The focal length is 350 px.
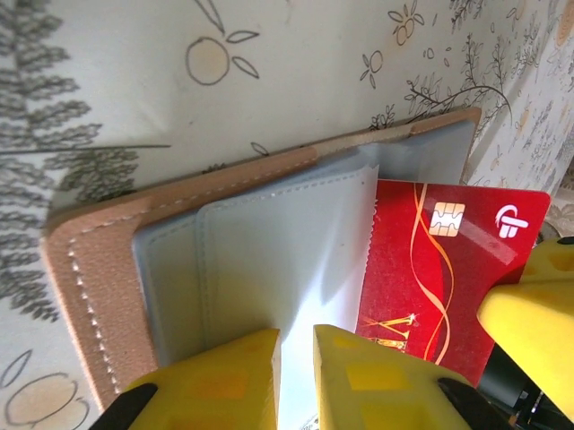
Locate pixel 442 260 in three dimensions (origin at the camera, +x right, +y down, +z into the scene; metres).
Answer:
(0.048, 0.014, 0.111)

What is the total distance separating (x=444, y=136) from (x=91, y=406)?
0.427ft

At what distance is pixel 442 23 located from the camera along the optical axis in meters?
0.111

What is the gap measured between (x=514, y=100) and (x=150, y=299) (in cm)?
21.7

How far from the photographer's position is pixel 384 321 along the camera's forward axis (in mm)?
125

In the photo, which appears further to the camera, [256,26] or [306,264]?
[306,264]

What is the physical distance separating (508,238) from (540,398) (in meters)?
0.322

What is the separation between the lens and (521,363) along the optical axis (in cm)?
10.6

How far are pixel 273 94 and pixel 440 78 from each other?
80 mm

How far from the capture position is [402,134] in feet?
0.368

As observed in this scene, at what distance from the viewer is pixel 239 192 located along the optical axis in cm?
7.3

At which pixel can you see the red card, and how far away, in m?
(431, 269), 0.113 m

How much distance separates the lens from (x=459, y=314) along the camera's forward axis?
0.385ft

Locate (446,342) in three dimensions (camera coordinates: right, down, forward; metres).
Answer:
(0.055, 0.045, 0.123)

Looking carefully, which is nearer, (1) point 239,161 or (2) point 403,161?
(1) point 239,161

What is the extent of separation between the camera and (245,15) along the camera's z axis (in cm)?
6.2

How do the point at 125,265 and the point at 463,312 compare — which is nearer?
the point at 125,265

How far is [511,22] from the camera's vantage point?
0.497 feet
